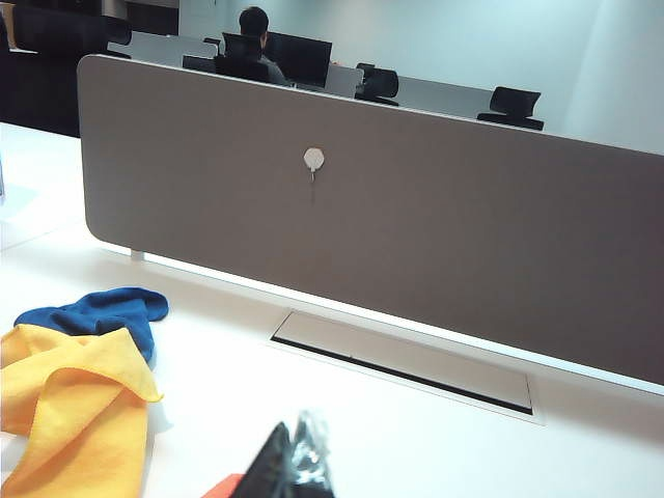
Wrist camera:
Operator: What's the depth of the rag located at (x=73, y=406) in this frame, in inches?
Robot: 16 in
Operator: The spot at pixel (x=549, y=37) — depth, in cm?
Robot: 345 cm
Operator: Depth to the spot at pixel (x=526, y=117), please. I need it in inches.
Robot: 114 in
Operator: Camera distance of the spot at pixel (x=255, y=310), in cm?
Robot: 76 cm
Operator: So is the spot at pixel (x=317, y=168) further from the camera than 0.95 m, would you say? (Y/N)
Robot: N
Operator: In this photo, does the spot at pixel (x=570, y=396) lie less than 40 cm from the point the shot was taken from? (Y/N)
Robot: N
